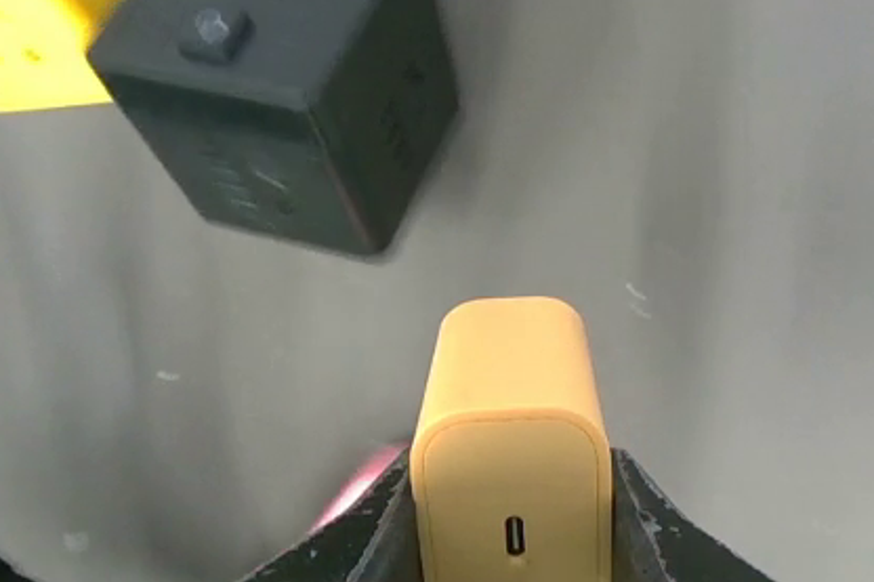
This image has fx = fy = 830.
The yellow plug seen at (511, 461) is how far from the camera? Answer in a sentence.

The image puts the yellow plug seen at (511, 461) at a depth of 11.6 cm.

